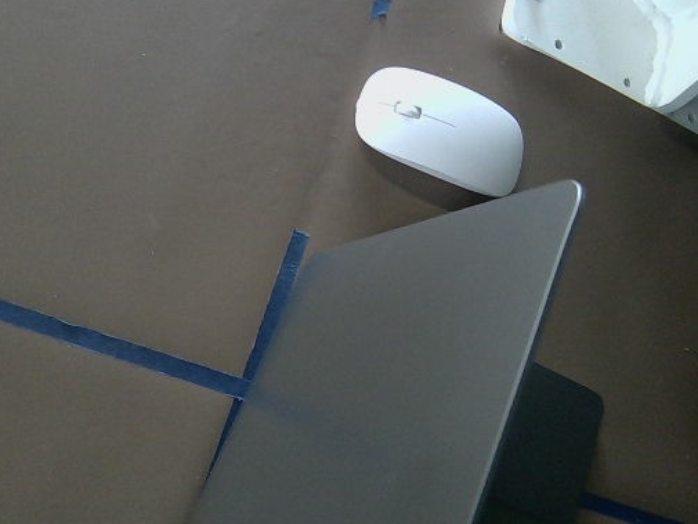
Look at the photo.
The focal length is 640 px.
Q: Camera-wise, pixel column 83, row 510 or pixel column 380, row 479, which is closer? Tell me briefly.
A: Pixel column 380, row 479 sits closer.
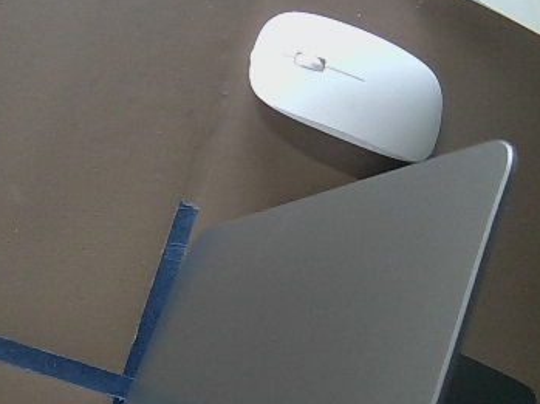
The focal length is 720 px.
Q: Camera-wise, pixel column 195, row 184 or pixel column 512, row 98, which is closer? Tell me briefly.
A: Pixel column 195, row 184 sits closer.
